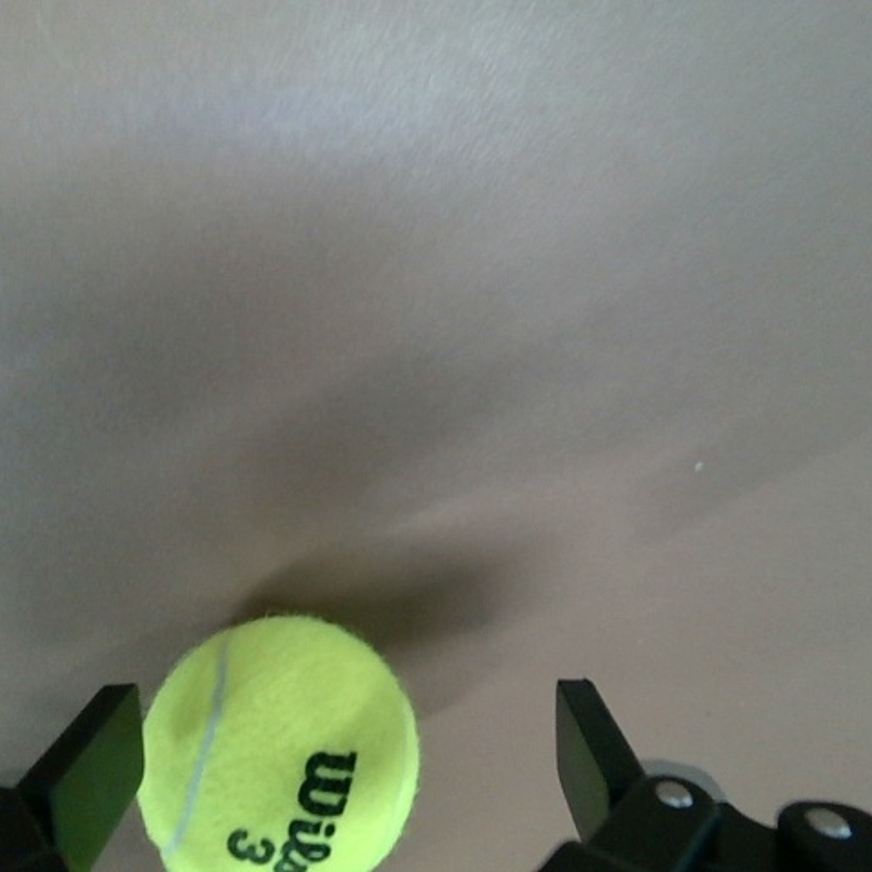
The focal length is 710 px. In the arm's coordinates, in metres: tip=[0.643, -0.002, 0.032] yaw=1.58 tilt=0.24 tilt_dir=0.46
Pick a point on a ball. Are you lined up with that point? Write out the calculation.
Ball: at (280, 742)
Going straight down, the gripper lands at: (350, 694)
Gap right in the image ≈ -0.016 m
Gap up in the image ≈ 0.001 m
Image right, in the arm's axes = (cos(yaw), sin(yaw)) = (cos(1.58), sin(1.58)) = (-0.009, 1.000)
Image up, in the arm's axes = (-sin(yaw), cos(yaw)) = (-1.000, -0.009)
Move = gap right · image right + gap up · image up = -0.016 · (-0.009, 1.000) + 0.001 · (-1.000, -0.009) = (-0.001, -0.016) m
Target = tip + move = (0.643, -0.002) + (-0.001, -0.016) = (0.642, -0.018) m
Distance to move = √((-0.001)² + (-0.016)²) = 0.016 m
Lined up (within 0.02 m)? 0.016 < 0.02, so yes
